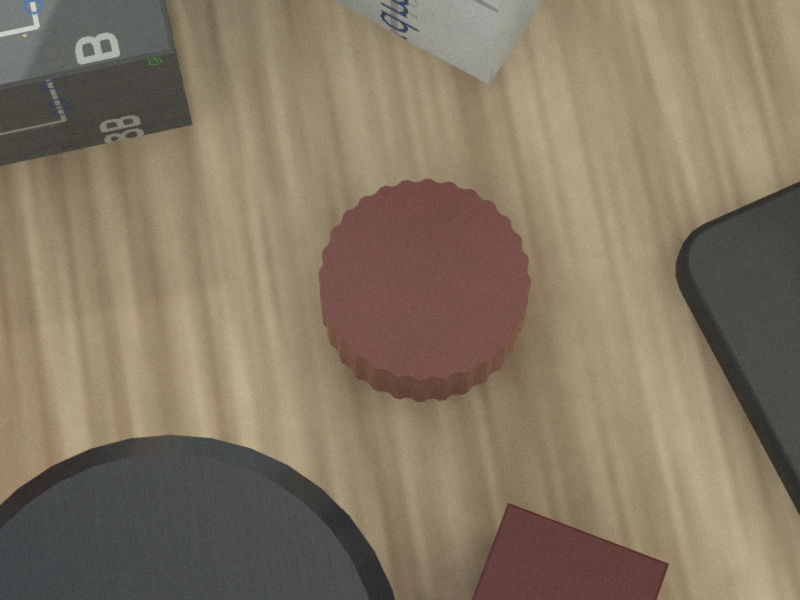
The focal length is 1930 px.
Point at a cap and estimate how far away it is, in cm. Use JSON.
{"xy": [424, 289], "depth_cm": 40.6}
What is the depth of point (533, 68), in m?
0.44
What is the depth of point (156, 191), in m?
0.43
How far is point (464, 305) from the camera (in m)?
0.41
